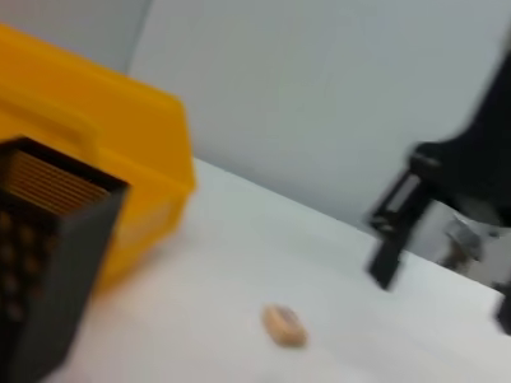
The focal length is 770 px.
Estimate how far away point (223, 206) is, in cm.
76.2
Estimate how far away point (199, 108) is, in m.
0.92
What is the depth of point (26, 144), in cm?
42.6
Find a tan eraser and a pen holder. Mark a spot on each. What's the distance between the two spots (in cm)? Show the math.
Tan eraser: pixel (282, 322), depth ≈ 53.6 cm
Pen holder: pixel (18, 218), depth ≈ 35.1 cm
Difference in the image plane ≈ 16.5 cm
Depth difference = 53.6 - 35.1 = 18.5 cm
Distance = √(difference in the image plane² + depth difference²) = √(16.5² + 18.5²) = 24.8 cm
